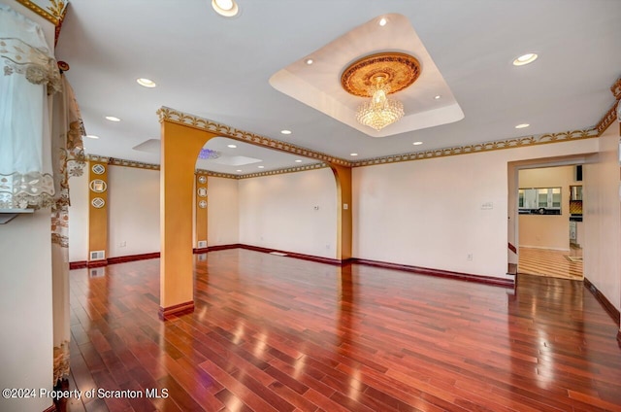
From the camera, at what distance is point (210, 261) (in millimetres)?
6367

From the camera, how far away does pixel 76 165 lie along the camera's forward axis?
203 centimetres

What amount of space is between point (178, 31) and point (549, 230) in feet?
36.8

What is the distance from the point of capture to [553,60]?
6.76 ft

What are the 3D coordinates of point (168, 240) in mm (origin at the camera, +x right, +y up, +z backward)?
(-1807, -438, -3105)

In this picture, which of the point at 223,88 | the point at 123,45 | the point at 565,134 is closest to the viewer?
the point at 123,45

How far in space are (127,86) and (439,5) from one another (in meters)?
2.88

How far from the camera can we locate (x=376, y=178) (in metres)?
6.12

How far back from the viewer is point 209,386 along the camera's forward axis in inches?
74.5

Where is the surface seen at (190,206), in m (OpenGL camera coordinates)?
(-1.62, -0.01, -3.29)

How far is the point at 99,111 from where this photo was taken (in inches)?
125

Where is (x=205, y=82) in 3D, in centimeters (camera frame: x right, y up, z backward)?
(-104, 122, -241)

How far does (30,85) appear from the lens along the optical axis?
1328mm

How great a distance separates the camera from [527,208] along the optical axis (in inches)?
344

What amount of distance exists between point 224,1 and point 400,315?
3.58 meters

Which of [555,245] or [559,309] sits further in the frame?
[555,245]

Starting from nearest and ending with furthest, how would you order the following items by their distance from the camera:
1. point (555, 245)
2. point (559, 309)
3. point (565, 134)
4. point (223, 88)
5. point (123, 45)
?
point (123, 45) < point (223, 88) < point (559, 309) < point (565, 134) < point (555, 245)

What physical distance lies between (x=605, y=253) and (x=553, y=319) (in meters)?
1.44

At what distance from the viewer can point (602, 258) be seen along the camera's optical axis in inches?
144

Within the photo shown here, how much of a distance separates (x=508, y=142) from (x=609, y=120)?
129 cm

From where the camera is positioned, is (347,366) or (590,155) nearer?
(347,366)

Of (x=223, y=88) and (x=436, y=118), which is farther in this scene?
(x=436, y=118)

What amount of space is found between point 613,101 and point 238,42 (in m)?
4.24
